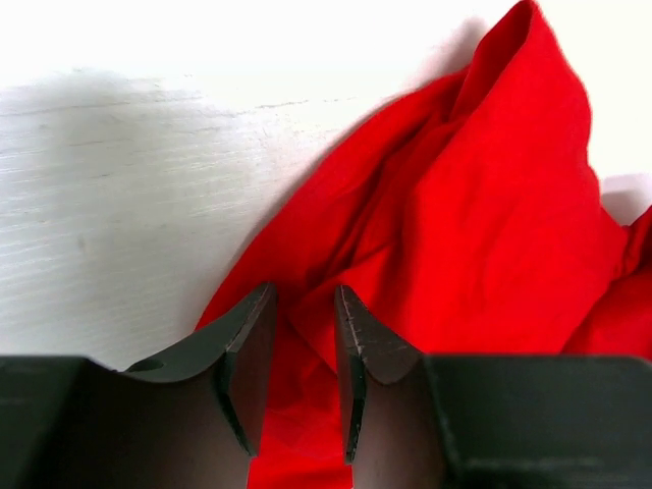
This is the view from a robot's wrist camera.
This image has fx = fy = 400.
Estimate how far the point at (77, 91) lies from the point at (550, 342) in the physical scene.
I'd say 0.243 m.
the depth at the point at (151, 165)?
0.121 m, roughly.
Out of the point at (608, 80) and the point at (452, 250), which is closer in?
The point at (452, 250) is the nearer one.
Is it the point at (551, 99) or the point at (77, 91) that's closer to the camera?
The point at (77, 91), it seems.
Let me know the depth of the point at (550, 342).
Maybe 0.220 m.
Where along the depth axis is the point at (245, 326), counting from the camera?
Somewhere near 0.100 m.
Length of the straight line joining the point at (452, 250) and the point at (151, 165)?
approx 0.118 m
